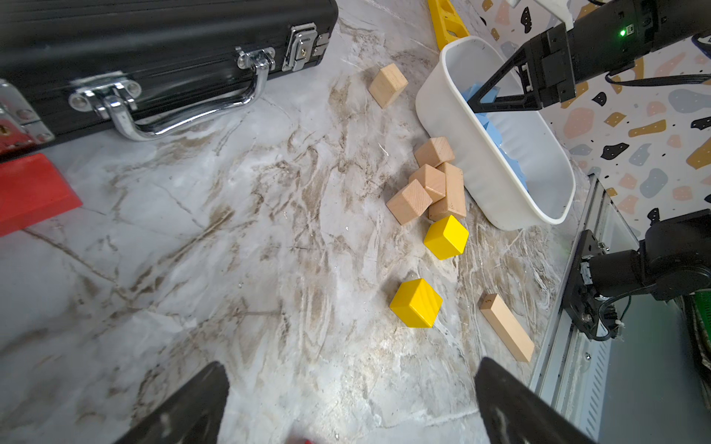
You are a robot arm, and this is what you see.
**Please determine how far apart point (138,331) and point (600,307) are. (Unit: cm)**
57.3 cm.

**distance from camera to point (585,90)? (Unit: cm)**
53.5 cm.

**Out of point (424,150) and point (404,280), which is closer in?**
Point (404,280).

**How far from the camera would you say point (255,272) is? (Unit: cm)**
19.0 cm.

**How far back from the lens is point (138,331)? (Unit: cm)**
15.1 cm.

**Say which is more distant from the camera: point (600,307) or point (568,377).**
Point (600,307).

